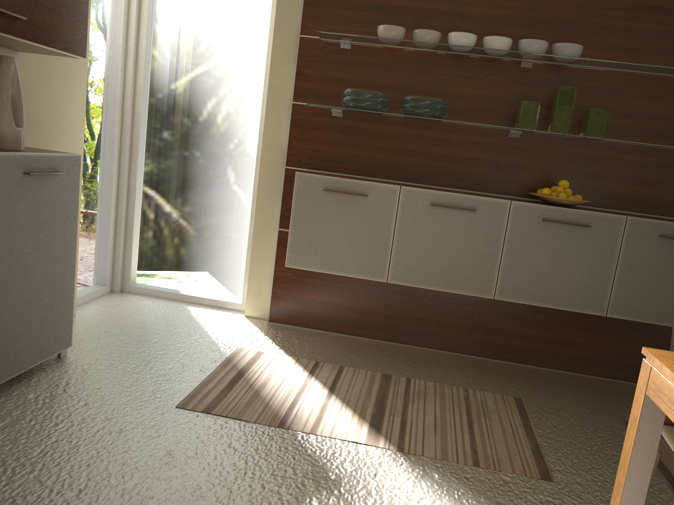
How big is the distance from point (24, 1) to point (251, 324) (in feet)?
7.31

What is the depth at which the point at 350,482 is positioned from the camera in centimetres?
216

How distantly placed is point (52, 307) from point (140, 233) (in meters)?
1.45

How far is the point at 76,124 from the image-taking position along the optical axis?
3289mm

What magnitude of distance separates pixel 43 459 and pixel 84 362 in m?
0.91

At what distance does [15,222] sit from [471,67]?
2.58 m

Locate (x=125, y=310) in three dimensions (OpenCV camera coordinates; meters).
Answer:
(-1.37, 0.38, 3.80)

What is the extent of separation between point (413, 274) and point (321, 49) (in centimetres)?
150

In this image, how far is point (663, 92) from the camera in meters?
3.36

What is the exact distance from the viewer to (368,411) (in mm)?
2755

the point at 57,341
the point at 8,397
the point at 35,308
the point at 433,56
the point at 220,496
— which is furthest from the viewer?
the point at 433,56

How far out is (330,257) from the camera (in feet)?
11.3

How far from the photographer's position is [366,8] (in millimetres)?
3530

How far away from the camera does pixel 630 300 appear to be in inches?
127

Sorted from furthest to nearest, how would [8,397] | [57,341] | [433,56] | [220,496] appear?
[433,56] > [57,341] > [8,397] > [220,496]

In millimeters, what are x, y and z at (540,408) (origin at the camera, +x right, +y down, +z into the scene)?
(1064, 817, 3063)

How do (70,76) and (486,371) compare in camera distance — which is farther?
(486,371)

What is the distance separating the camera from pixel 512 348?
371cm

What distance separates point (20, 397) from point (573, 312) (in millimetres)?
3040

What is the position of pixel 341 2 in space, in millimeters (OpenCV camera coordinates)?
(28, -1513, 3545)

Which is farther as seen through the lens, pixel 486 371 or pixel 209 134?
pixel 209 134

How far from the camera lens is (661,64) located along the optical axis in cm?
334

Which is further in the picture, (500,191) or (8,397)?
(500,191)
